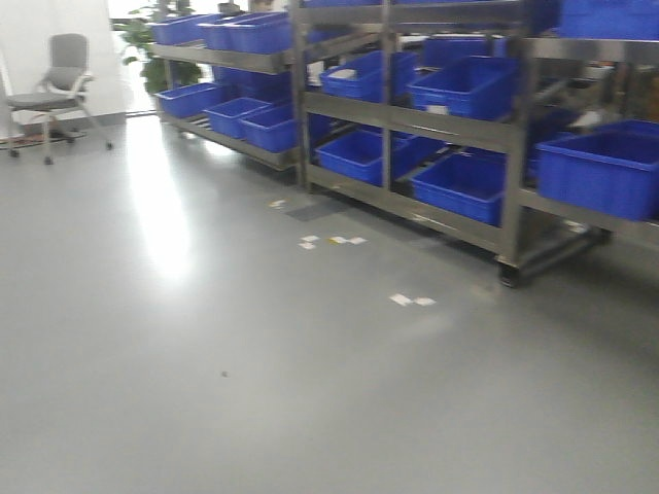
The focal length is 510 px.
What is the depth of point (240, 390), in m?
1.44
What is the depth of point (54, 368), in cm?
155.7
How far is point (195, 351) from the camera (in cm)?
160.6
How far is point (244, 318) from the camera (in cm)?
178.2
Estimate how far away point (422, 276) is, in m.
1.96
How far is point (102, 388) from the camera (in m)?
1.46
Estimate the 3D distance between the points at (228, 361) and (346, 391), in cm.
39.3
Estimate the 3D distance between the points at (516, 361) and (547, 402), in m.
0.19
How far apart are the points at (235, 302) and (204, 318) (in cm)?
13.3
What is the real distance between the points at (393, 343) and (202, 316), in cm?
69.3
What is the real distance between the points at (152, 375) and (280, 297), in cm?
55.8
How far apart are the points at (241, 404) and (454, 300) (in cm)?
87.1
